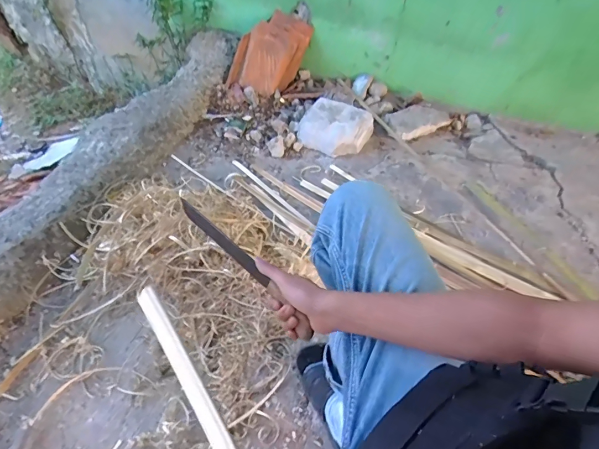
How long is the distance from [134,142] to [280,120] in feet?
1.766

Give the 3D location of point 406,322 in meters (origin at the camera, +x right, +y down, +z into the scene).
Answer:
(0.129, 0.119, 0.456)

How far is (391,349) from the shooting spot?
1.604 feet

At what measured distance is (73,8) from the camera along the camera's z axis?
6.800 feet

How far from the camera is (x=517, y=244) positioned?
3.350 feet

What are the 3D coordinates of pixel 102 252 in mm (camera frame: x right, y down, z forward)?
(-543, 77, 1039)

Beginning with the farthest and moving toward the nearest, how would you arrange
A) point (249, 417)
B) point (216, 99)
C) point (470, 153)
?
point (216, 99), point (470, 153), point (249, 417)

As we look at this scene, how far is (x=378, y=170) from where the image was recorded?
1316 millimetres

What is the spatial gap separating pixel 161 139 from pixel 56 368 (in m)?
0.829

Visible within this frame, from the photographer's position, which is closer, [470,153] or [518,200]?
[518,200]

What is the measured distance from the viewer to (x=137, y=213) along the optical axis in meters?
1.070

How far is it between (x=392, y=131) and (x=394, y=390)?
3.719 feet

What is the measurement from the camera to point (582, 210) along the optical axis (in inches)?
43.98

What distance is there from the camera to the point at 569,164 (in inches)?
47.98

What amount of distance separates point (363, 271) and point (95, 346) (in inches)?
27.09

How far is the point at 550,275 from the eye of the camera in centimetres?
94.7

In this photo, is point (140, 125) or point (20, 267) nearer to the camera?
point (20, 267)

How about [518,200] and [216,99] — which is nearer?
[518,200]

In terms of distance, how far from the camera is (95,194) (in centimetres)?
114.9

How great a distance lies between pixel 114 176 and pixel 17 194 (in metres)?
0.863

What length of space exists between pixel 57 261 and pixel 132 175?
0.343 metres

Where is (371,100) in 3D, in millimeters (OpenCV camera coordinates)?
(303, -519, 1576)

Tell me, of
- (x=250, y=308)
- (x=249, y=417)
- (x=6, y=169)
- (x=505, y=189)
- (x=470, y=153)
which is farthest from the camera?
(x=6, y=169)
